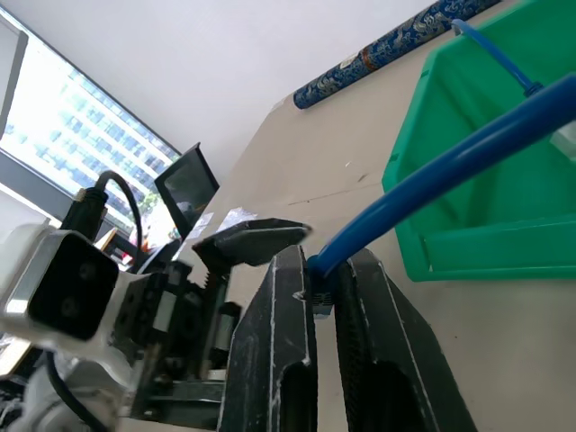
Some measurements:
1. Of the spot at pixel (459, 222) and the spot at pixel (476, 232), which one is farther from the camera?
The spot at pixel (459, 222)
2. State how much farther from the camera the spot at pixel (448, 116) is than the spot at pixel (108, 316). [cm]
6.9cm
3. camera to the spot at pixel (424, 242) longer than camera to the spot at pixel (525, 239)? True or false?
True
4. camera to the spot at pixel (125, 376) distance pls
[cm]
17.1cm
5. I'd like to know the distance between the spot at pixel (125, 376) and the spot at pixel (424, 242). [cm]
16.8cm
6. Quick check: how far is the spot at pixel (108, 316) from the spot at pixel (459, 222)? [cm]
20.3cm
